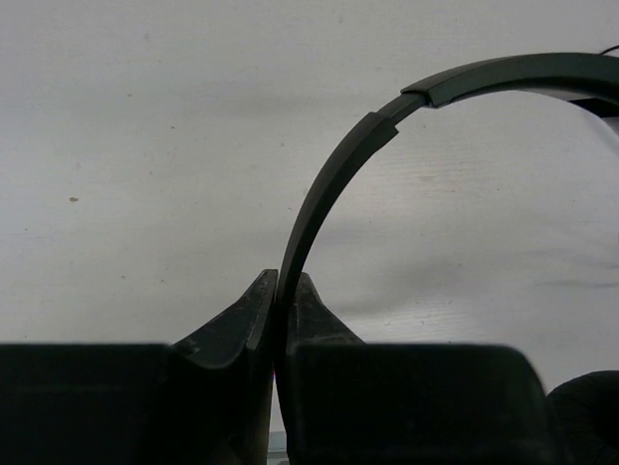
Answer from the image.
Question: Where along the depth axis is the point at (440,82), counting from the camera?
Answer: 9.3 cm

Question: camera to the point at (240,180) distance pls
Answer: 33.3 cm

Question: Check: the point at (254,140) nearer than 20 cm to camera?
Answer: no

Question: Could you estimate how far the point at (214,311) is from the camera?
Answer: 33.2 cm

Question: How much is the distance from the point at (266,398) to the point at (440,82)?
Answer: 8.9 cm

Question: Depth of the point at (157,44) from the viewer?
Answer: 33.3 cm

